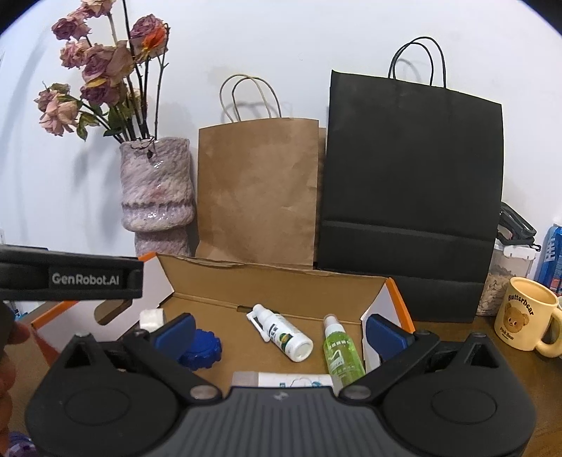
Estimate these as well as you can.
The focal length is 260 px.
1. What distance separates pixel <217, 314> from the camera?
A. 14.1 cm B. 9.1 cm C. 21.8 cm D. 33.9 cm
D. 33.9 cm
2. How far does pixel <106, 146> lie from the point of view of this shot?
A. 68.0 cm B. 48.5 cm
B. 48.5 cm
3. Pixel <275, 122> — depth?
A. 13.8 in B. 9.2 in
A. 13.8 in
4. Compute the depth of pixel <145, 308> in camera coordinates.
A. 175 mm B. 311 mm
B. 311 mm
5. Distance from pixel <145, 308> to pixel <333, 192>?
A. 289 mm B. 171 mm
A. 289 mm
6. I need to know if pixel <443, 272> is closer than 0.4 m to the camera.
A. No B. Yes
B. Yes
